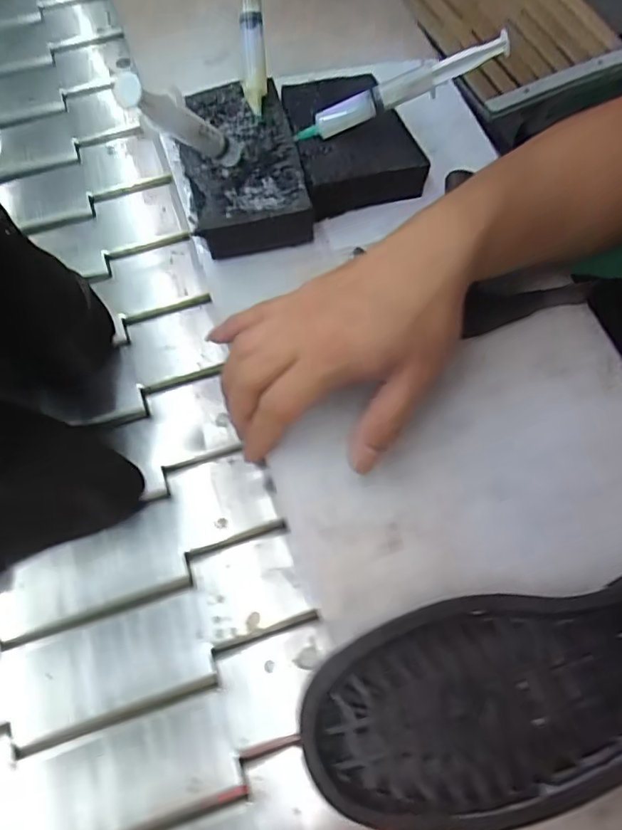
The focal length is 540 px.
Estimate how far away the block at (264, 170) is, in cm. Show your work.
Endpoints: (225, 84), (261, 252)
Real size ≈ 12.3 cm
Apparent size = √((261 − 225)² + (252 − 84)²) = 172 px
Distance = focal length × real size / apparent size = 540 × 12.3 / 172 = 38.6 cm
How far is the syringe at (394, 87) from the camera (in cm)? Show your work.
Endpoints: (294, 137), (510, 40)
Real size ≈ 16.0 cm
Apparent size = √((510 − 294)² + (137 − 40)²) = 237 px
Distance = focal length × real size / apparent size = 540 × 16.0 / 237 = 36.5 cm
